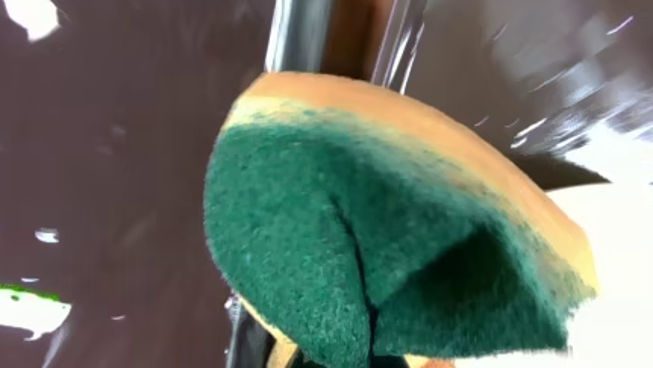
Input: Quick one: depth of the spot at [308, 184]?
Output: 3.4 in
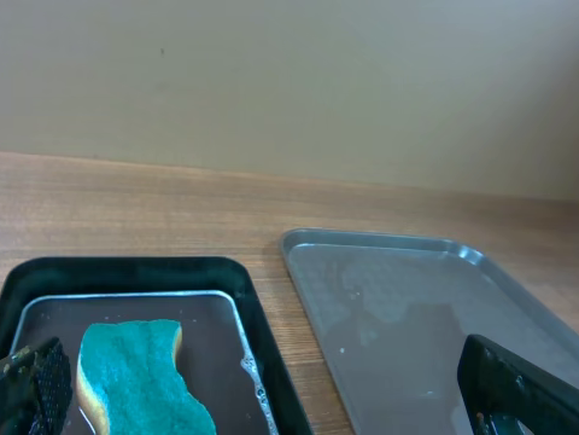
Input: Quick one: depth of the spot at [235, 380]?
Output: 11.4 in
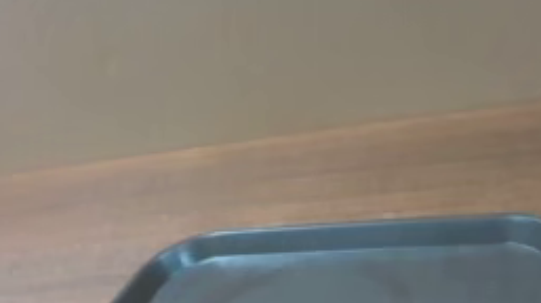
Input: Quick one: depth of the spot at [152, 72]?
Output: 27.7 in
